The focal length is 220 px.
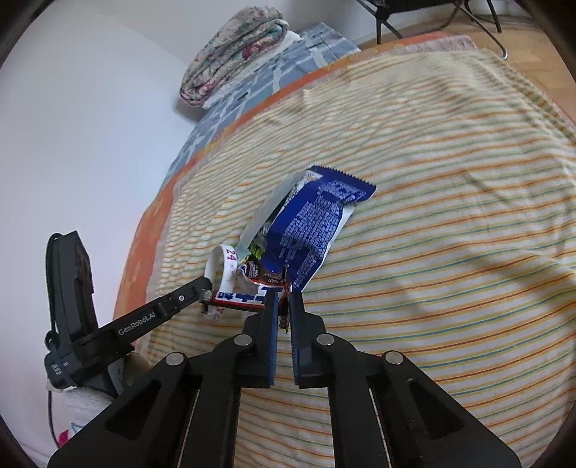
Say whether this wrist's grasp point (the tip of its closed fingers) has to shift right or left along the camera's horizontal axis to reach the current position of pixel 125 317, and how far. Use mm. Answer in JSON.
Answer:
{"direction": "left", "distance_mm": 102}

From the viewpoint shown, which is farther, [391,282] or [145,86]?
[145,86]

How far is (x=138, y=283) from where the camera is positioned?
0.459 metres

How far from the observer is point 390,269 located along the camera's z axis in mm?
119

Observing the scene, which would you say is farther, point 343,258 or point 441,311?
point 343,258

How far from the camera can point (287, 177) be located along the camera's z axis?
215mm

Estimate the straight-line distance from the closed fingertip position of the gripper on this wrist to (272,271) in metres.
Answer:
0.038

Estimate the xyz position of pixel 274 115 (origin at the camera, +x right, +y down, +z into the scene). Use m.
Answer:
(-0.014, -0.189, 0.302)

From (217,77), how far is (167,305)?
48.73 inches

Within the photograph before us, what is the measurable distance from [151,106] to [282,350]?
1398mm

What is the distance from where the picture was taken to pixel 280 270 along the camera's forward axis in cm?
16.1

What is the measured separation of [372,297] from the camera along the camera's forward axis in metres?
0.119

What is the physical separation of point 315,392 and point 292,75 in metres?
0.649

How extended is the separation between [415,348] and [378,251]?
0.206 ft

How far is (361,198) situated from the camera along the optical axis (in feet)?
0.451

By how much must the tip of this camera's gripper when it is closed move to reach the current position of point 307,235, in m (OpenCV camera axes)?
(0.014, -0.039, 0.014)

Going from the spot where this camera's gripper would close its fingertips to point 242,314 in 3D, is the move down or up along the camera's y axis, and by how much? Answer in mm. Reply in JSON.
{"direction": "down", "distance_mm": 26}

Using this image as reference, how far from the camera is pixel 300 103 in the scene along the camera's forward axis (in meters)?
0.272

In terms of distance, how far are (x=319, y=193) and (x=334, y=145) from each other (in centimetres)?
7.8

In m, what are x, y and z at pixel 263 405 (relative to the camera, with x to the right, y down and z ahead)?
(-0.014, 0.119, 0.125)

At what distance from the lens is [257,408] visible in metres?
0.127

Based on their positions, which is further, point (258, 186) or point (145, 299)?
point (145, 299)

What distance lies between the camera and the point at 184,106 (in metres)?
1.148

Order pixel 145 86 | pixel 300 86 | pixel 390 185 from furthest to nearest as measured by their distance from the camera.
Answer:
pixel 145 86 > pixel 300 86 > pixel 390 185

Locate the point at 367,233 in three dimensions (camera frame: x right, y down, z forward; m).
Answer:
(0.055, -0.004, 0.138)

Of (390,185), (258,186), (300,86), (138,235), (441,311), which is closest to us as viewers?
(441,311)

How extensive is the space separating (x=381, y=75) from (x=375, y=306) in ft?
0.869
